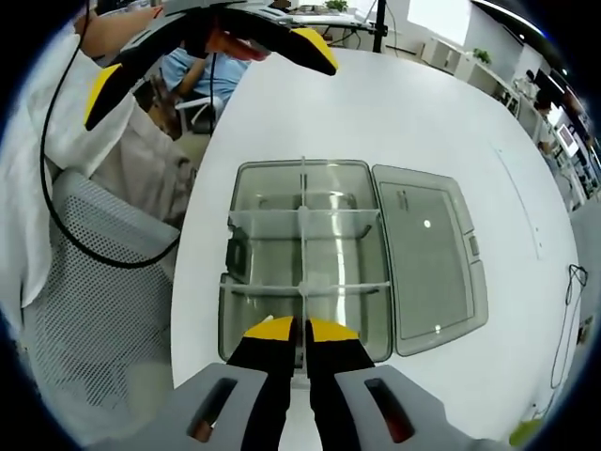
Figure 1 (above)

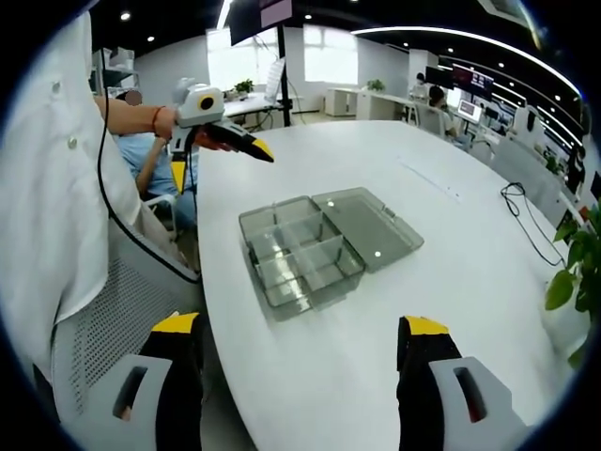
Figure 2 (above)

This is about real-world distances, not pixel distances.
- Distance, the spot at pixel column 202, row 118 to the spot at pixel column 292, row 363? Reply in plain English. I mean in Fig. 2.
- roughly 357 millimetres
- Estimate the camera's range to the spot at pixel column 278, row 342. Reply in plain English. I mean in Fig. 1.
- 79 millimetres or so.
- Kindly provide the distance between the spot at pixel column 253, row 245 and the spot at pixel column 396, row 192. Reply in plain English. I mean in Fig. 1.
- I'd say 143 millimetres.
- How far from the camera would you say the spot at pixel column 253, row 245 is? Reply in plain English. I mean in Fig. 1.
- The depth is 182 millimetres.
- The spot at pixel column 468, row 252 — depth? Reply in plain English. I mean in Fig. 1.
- 145 millimetres, roughly.
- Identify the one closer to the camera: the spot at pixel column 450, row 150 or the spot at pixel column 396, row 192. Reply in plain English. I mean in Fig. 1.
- the spot at pixel column 396, row 192
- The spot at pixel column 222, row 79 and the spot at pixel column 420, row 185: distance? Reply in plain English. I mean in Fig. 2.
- It's about 4901 millimetres.
